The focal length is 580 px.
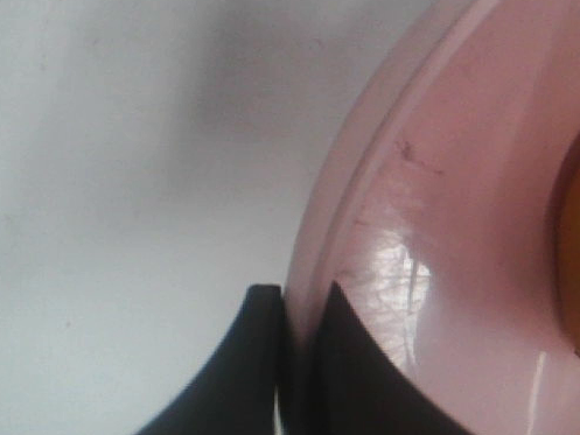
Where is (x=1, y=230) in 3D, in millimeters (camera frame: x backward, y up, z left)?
(-179, -4, 88)

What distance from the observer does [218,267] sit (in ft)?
0.695

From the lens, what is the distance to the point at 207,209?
0.203 m

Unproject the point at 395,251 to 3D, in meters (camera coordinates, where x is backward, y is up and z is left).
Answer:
(-0.123, -0.007, -0.022)

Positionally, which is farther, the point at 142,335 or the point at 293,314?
the point at 142,335

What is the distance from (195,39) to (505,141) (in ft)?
0.346

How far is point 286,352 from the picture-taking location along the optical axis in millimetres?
104

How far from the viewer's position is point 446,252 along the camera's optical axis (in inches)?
5.09

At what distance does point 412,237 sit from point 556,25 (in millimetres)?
52

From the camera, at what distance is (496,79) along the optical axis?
117mm

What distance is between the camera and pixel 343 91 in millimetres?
211

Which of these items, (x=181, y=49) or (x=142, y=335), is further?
(x=142, y=335)

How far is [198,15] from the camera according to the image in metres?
0.183

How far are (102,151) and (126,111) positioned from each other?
0.048 ft

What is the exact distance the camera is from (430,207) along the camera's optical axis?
0.123m

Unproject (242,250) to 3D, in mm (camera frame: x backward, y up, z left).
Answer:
(-213, -12, 17)

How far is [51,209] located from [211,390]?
0.408ft

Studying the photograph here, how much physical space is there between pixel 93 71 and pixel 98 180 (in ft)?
0.112

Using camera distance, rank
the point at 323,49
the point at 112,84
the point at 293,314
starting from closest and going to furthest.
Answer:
the point at 293,314 → the point at 112,84 → the point at 323,49

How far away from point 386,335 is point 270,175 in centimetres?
9.5

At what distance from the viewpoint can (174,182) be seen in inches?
7.71

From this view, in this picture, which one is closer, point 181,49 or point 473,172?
point 473,172

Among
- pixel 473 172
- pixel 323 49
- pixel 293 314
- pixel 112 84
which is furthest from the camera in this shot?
pixel 323 49
